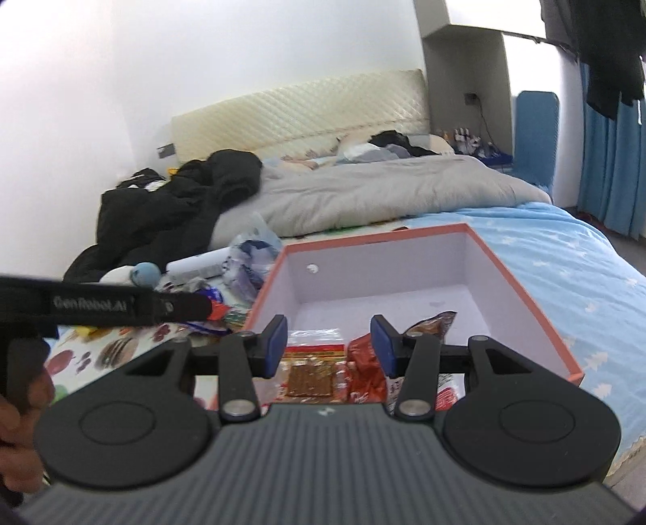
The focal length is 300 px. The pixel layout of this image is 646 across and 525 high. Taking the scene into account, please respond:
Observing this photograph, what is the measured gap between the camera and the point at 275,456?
4.2cm

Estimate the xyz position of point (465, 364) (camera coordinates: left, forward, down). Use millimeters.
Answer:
(-43, 81, 35)

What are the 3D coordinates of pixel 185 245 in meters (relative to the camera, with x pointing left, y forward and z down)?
(0.383, 0.750, -0.014)

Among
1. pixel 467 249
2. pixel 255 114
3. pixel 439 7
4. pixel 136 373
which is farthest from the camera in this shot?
pixel 255 114

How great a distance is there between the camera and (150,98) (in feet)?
5.931

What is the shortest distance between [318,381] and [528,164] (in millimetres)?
1730

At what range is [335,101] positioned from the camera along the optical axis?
1810 mm

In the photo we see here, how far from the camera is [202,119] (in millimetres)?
1833

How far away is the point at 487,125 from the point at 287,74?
142.6 centimetres

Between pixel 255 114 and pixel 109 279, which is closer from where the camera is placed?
pixel 109 279

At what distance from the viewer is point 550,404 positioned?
4.6cm

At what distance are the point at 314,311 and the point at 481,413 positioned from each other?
1.514 feet

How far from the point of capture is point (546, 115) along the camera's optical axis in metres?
1.150

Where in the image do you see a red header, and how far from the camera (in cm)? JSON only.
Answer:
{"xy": [315, 351], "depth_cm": 36.8}

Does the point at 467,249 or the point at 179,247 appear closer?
the point at 467,249

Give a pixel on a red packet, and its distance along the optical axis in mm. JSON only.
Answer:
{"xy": [365, 364], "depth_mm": 319}

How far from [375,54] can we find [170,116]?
5.150 feet

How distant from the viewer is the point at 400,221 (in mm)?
772

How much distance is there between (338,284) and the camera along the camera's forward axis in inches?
20.02

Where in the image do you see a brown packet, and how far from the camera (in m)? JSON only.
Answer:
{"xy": [431, 323], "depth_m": 0.338}
